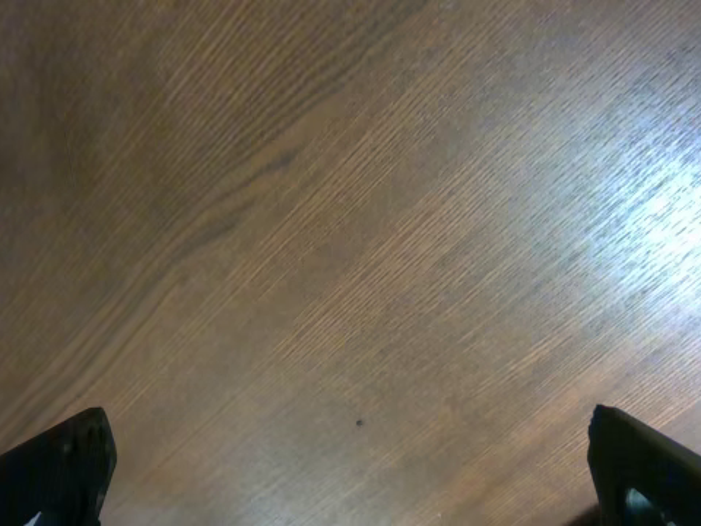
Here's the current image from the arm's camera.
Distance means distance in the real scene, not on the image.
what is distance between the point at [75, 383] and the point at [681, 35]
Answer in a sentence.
My estimate is 39.5 cm.
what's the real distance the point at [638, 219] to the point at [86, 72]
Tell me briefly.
Around 30.4 cm, point to point.
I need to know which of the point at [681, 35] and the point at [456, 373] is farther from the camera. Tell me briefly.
Farther: the point at [456, 373]
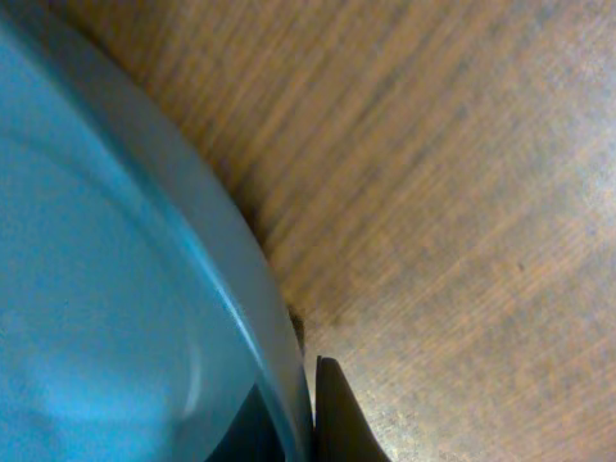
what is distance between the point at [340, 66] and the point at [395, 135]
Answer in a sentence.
My estimate is 1.7 cm.
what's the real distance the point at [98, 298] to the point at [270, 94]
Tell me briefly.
Around 6.9 cm, point to point.
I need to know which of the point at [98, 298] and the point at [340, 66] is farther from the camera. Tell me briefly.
Farther: the point at [98, 298]
